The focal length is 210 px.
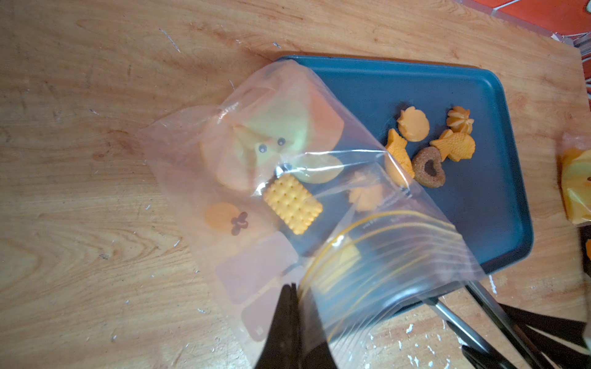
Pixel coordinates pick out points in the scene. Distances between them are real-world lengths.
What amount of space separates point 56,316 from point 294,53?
0.292m

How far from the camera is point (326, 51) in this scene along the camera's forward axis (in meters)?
0.245

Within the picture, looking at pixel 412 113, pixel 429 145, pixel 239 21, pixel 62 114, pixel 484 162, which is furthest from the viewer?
pixel 484 162

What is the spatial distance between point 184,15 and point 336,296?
0.841 feet

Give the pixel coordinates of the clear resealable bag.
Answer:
(256,153)

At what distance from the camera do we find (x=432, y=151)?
259 mm

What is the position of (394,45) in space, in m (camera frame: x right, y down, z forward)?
(0.130, -0.169, 0.282)

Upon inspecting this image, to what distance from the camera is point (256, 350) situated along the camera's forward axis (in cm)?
18.2

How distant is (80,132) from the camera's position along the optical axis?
0.164m

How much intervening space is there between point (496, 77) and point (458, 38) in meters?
0.085

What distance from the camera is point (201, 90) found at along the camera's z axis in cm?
19.6

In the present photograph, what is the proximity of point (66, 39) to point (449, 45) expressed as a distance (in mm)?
455

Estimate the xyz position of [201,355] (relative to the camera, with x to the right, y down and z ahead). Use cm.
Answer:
(-8.2, 13.9, 17.3)

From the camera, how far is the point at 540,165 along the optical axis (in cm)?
36.3

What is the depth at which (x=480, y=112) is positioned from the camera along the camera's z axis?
1.047ft

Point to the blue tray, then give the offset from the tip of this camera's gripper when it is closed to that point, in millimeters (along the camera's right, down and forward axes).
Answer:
(498, 204), offset (297, -14, 213)

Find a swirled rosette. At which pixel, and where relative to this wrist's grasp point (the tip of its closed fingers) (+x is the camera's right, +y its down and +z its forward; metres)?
(460, 120), offset (0.218, -0.124, 0.186)

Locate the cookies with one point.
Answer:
[293,208]

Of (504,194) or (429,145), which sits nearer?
(429,145)

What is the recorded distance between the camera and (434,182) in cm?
25.4

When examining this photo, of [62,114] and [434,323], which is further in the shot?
[434,323]
